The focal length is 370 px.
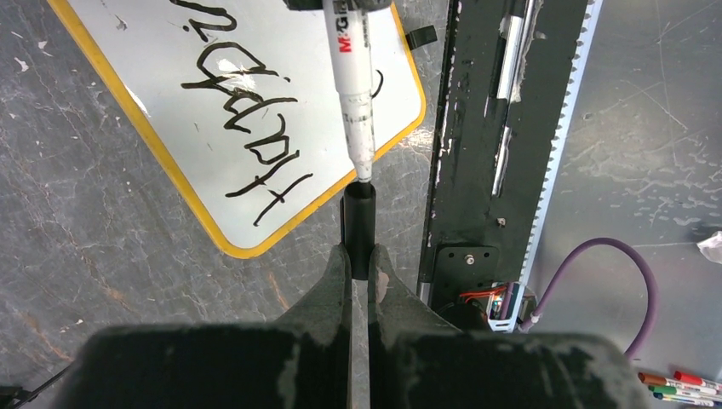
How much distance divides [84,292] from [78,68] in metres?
0.232

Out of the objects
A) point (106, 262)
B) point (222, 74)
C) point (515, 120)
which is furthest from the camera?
point (106, 262)

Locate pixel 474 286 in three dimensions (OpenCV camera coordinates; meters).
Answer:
(0.125, 0.094, 0.427)

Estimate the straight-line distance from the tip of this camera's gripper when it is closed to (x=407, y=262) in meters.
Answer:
0.271

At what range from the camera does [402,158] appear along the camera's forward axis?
0.362m

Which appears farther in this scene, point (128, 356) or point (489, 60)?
point (489, 60)

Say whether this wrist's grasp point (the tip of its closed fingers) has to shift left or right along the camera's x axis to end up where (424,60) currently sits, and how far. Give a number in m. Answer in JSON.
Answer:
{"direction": "right", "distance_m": 0.053}

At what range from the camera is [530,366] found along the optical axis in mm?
32

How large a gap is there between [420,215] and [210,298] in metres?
0.248

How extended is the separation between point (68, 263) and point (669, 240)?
665 mm

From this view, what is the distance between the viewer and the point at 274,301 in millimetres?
417

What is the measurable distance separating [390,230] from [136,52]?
27.8cm

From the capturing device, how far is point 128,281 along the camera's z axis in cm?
38.8

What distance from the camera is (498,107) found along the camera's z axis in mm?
348

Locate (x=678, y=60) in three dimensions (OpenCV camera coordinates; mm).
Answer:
(294, -137, 344)

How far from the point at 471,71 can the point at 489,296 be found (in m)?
0.254

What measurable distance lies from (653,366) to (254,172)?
0.620 m

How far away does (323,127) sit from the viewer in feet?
0.798

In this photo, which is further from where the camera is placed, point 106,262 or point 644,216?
point 644,216

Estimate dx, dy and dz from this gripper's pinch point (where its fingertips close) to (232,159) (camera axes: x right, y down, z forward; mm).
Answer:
(-71, -44, 53)

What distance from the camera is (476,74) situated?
1.099 ft

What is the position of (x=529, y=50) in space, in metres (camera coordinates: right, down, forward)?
(0.145, -0.138, 0.327)

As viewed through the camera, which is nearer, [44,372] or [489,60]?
[489,60]

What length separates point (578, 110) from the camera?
0.355 meters

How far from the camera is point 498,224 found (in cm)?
39.7

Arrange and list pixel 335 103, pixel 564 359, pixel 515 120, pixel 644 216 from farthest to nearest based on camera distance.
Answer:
1. pixel 644 216
2. pixel 515 120
3. pixel 335 103
4. pixel 564 359

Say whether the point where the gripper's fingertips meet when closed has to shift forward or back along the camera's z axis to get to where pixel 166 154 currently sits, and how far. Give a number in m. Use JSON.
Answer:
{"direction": "forward", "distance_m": 0.029}
